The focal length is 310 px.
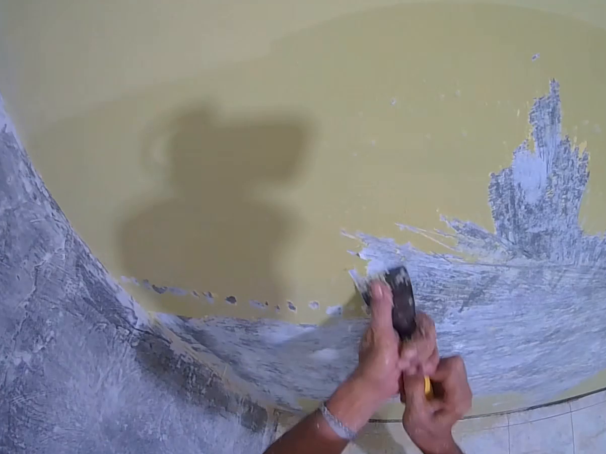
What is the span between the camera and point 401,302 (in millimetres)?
319

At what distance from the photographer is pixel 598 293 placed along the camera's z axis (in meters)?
0.30

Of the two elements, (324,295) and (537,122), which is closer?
(537,122)

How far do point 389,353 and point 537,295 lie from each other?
225mm

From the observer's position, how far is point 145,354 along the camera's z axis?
1.875ft

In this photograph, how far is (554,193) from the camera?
0.673ft

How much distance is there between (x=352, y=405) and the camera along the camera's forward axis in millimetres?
318

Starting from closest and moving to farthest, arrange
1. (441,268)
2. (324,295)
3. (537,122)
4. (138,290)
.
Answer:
1. (537,122)
2. (441,268)
3. (324,295)
4. (138,290)

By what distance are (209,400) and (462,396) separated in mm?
780

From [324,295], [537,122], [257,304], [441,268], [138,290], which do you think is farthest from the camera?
[138,290]

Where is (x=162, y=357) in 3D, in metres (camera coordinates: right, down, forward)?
(-0.340, 0.305, 0.630)

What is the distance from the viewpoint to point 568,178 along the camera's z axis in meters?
0.19

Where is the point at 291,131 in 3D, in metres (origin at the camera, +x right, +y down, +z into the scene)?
(-0.009, -0.070, 0.221)

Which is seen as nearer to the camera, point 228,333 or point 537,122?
point 537,122

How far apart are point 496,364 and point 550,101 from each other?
23.82 inches

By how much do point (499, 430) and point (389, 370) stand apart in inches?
57.77

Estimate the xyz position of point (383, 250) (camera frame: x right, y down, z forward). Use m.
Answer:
(0.080, 0.023, 0.299)

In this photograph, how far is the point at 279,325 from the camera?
486mm

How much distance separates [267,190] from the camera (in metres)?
0.27

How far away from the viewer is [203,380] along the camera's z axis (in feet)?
2.57

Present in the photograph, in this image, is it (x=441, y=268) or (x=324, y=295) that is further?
(x=324, y=295)

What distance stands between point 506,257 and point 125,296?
631 millimetres

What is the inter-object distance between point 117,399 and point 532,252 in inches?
28.54
